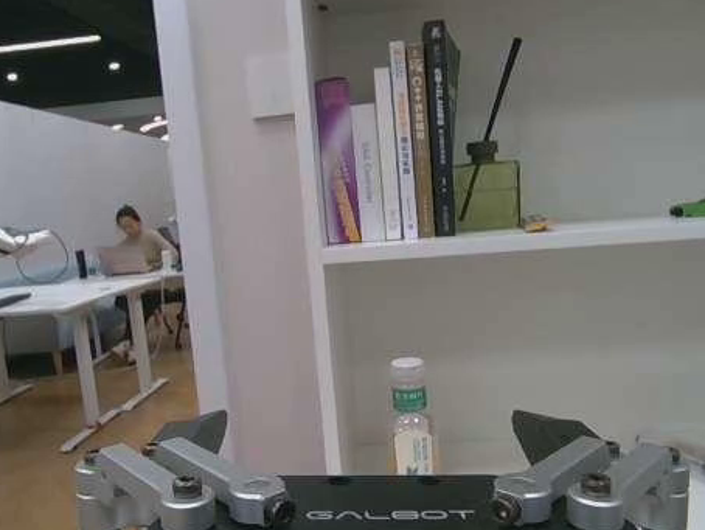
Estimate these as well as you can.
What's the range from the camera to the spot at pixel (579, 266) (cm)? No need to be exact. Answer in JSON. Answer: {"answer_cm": 94}
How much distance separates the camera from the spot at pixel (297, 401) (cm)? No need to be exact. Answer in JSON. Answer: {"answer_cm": 101}
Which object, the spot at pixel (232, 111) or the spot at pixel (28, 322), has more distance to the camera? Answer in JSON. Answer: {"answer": "spot at pixel (28, 322)"}
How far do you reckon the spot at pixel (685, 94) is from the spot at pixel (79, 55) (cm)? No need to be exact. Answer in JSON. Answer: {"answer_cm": 622}
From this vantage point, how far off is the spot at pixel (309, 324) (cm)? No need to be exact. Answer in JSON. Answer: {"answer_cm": 99}
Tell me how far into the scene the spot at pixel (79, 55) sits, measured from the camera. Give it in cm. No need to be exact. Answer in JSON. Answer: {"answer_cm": 595}
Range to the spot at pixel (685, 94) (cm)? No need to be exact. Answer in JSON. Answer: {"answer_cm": 90}
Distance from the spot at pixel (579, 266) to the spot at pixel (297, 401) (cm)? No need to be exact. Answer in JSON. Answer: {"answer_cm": 50}
